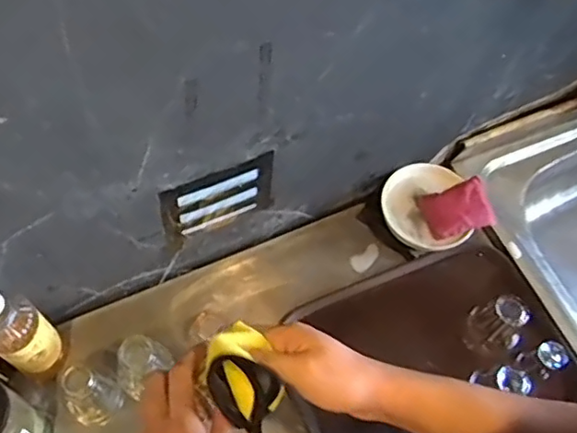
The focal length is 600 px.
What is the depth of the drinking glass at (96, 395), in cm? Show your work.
Edge pixels: (64, 369), (112, 417)
Physical size ≈ 9.2 cm
Apparent size = √((112 − 64)² + (417 − 369)²) = 68 px
Depth = focal length × physical size / apparent size = 600 × 9.2 / 68 = 81.2 cm
